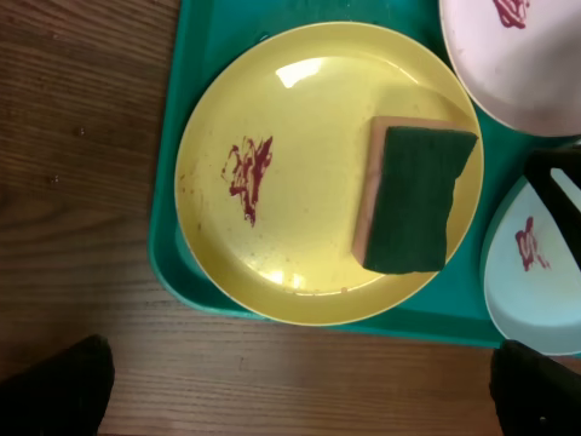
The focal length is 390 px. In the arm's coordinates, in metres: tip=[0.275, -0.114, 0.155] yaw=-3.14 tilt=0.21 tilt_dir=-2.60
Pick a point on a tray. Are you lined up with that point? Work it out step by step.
Tray: at (224, 26)
Where the gripper would land: (255, 184)
Error right in the picture ≈ -0.015 m
Error up in the picture ≈ 0.089 m
Picture right, in the arm's axes = (cos(yaw), sin(yaw)) = (cos(-3.14), sin(-3.14)) = (-1.000, -0.002)
Picture up, in the arm's axes = (-sin(yaw), cos(yaw)) = (0.002, -1.000)
Move = error right × picture right + error up × picture up = -0.015 × (-1.000, -0.002) + 0.089 × (0.002, -1.000) = (0.015, -0.089) m
Target = tip + move = (0.275, -0.114) + (0.015, -0.089) = (0.290, -0.203) m
Length of the move = √(0.015² + (-0.089)²) = 0.090 m
Lined up (within 0.02 m)? 0.090 ≥ 0.02, so no
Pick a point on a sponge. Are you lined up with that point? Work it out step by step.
Sponge: at (420, 149)
Where the gripper would land: (255, 184)
Error right in the picture ≈ 0.090 m
Error up in the picture ≈ 0.026 m
Picture right, in the arm's axes = (cos(yaw), sin(yaw)) = (cos(-3.14), sin(-3.14)) = (-1.000, -0.002)
Picture up, in the arm's axes = (-sin(yaw), cos(yaw)) = (0.002, -1.000)
Move = error right × picture right + error up × picture up = 0.090 × (-1.000, -0.002) + 0.026 × (0.002, -1.000) = (-0.090, -0.026) m
Target = tip + move = (0.275, -0.114) + (-0.090, -0.026) = (0.185, -0.140) m
Length of the move = √((-0.090)² + (-0.026)²) = 0.094 m
Lined up (within 0.02 m)? 0.094 ≥ 0.02, so no
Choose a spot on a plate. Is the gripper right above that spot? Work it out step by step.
Plate: at (286, 109)
Where the gripper would land: (255, 184)
Error right in the picture ≈ 0.019 m
Error up in the picture ≈ 0.045 m
Picture right, in the arm's axes = (cos(yaw), sin(yaw)) = (cos(-3.14), sin(-3.14)) = (-1.000, -0.002)
Picture up, in the arm's axes = (-sin(yaw), cos(yaw)) = (0.002, -1.000)
Move = error right × picture right + error up × picture up = 0.019 × (-1.000, -0.002) + 0.045 × (0.002, -1.000) = (-0.019, -0.045) m
Target = tip + move = (0.275, -0.114) + (-0.019, -0.045) = (0.256, -0.159) m
Length of the move = √((-0.019)² + (-0.045)²) = 0.049 m
Lined up (within 0.02 m)? 0.049 ≥ 0.02, so no
